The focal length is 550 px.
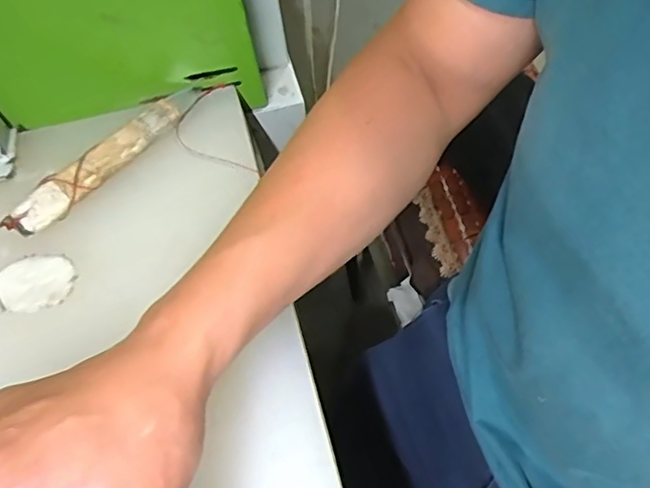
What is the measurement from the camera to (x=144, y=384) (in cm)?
24.9

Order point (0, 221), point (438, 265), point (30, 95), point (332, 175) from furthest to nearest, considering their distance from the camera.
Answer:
point (438, 265), point (30, 95), point (0, 221), point (332, 175)

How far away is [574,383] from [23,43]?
1.478ft

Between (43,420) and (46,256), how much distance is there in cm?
18.8

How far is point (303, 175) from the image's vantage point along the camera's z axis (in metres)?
0.321

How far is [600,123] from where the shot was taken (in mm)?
230

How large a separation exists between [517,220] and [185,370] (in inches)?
7.91

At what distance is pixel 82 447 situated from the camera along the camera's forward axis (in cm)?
23.0

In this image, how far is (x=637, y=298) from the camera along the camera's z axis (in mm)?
247

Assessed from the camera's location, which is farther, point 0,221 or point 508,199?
point 0,221

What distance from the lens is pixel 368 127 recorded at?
329 mm

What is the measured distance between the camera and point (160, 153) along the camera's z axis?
0.430m

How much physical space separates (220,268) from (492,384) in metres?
0.211

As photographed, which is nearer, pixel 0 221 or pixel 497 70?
pixel 497 70

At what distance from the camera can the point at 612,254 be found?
0.820 feet

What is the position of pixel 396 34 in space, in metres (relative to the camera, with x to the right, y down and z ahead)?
(0.047, -0.136, 0.354)

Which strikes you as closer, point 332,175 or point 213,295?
point 213,295

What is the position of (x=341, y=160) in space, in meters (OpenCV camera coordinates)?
(0.010, -0.049, 0.322)

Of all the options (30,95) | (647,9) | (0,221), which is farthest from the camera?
(30,95)

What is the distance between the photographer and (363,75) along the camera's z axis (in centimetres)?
35.1

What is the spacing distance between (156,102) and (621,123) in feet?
1.134

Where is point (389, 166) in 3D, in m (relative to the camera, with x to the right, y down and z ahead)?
(0.040, -0.048, 0.336)

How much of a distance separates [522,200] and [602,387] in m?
0.112
